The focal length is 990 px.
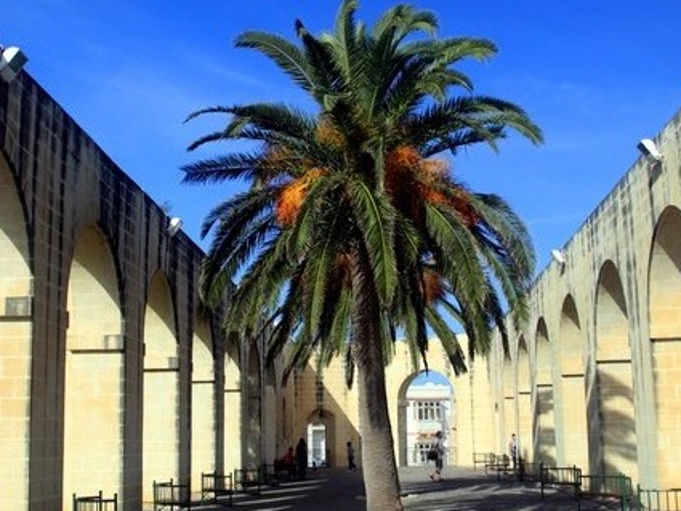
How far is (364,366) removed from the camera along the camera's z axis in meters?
13.8

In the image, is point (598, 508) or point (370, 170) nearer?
point (370, 170)

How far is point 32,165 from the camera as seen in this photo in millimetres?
12628

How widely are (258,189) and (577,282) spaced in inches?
447

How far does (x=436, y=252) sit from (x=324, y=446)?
100 ft

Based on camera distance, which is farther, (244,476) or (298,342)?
(244,476)

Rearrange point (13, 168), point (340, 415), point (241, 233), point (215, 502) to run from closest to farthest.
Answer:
point (13, 168), point (241, 233), point (215, 502), point (340, 415)

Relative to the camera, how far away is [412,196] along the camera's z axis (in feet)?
44.8

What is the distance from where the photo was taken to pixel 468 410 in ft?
137

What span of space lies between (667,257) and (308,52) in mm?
7216

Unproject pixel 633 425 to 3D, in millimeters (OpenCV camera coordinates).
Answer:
(5962, 3462, 20523)

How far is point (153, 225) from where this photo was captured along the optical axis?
19.1 meters

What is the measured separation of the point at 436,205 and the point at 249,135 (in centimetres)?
284

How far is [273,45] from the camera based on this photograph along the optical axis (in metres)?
13.6

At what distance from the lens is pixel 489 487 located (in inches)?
1046

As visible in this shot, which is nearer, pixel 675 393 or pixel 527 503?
pixel 675 393

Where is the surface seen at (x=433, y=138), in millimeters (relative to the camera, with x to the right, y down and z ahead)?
(1266, -1600, 13687)

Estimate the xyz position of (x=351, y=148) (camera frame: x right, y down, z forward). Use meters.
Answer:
(0.14, -1.43, 13.23)

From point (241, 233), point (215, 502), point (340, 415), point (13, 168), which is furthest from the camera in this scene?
point (340, 415)

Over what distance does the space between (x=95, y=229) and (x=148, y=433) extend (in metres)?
5.89

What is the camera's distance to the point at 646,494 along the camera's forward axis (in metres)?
17.6

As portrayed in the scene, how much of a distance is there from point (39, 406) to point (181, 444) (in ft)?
25.1

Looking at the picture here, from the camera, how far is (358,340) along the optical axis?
45.6 feet
